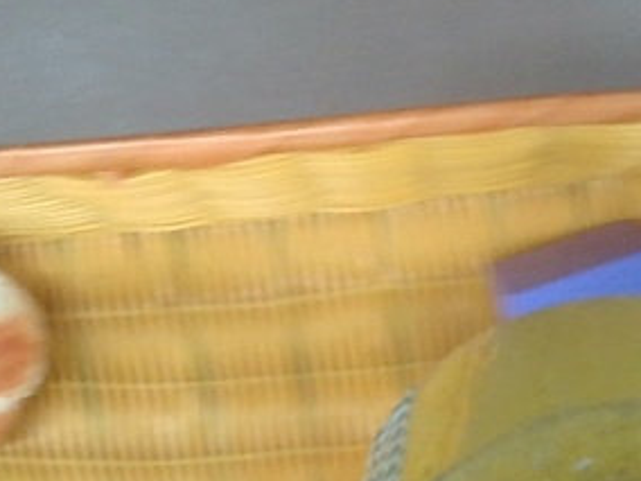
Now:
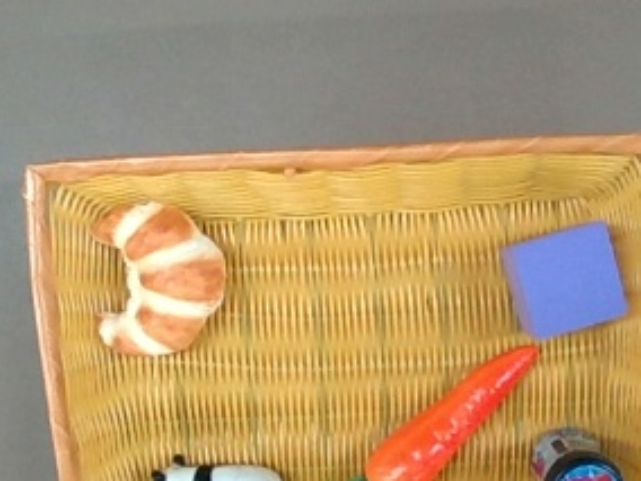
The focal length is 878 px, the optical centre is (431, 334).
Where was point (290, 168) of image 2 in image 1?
[109, 170]
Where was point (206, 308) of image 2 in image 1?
[4, 400]
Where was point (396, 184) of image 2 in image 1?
[307, 177]
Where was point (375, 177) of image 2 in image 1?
[269, 170]
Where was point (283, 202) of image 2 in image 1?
[122, 210]
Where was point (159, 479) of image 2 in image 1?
out of view
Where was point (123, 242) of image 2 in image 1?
out of view
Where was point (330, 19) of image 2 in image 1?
out of view
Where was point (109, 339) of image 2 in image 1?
out of view
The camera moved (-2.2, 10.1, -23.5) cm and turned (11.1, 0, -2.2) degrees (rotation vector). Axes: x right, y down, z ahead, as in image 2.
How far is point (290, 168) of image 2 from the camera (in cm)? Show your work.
Match in image 1: (109, 170)
Lens distortion: small
Without the rotation = (109, 170) rotated by (-11.1, 0, 2.2) degrees = (118, 330)
Parallax in x = 118 - 290 = -172 px
Pixels from centre = 118 - 431 = -313 px
Depth = (focal length * move right - pixels from centre * move ahead) / parallax = (878 * (-2.2) - (-313) * (-23.5)) / (-172) = (-1931.6 - 7355.5) / (-172) = -9287.1 / (-172) = 54.0 cm
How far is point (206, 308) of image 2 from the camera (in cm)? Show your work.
Match in image 1: (4, 400)
Lens distortion: small
Without the rotation = (4, 400) rotated by (-11.1, 0, 2.2) degrees = (-15, 558)
Parallax in y = 558 - 308 = 250 px
Pixels from centre = 558 - 334 = 224 px
Depth = (focal length * move down - pixels from centre * move ahead) / parallax = (878 * 10.1 - 224 * (-23.5)) / 250 = (8867.8 - (-5264)) / 250 = 14131.8 / 250 = 56.5 cm
